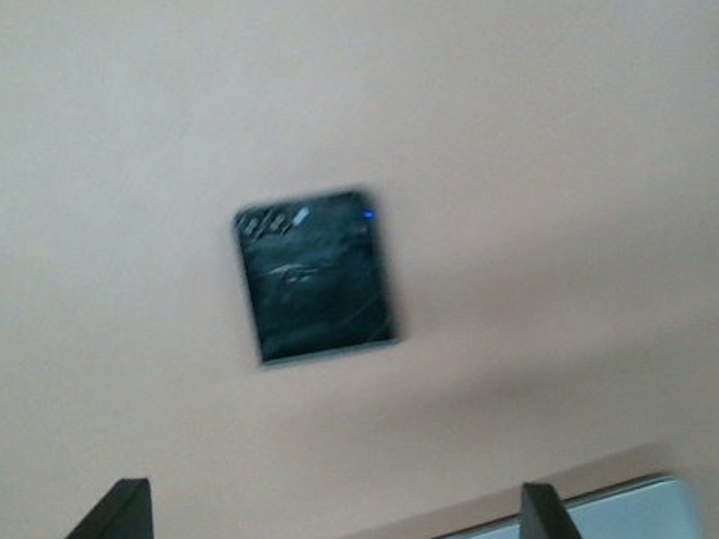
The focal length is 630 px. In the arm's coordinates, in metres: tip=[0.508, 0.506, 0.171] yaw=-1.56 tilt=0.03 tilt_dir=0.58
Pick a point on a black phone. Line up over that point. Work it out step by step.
Black phone: at (311, 259)
Where the gripper would land: (364, 353)
Offset right in the picture ≈ -0.027 m
Offset up in the picture ≈ 0.050 m
Picture right, in the arm's axes = (cos(yaw), sin(yaw)) = (cos(-1.56), sin(-1.56)) = (0.011, -1.000)
Picture up, in the arm's axes = (-sin(yaw), cos(yaw)) = (1.000, 0.011)
Move = offset right × picture right + offset up × picture up = -0.027 × (0.011, -1.000) + 0.050 × (1.000, 0.011) = (0.050, 0.028) m
Goal = tip + move = (0.508, 0.506) + (0.050, 0.028) = (0.558, 0.534) m
Distance to move = √(0.050² + 0.028²) = 0.057 m
Lined up before moving (within 0.02 m)? 0.057 ≥ 0.02, so no
